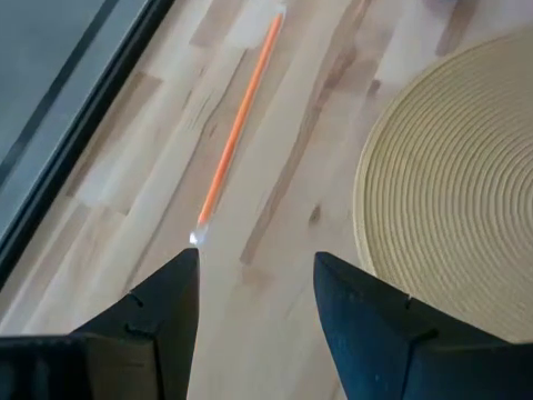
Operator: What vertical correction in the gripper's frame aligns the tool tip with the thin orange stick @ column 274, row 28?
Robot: Up by 10.3 centimeters
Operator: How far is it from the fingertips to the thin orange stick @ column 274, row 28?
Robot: Around 37.2 centimeters
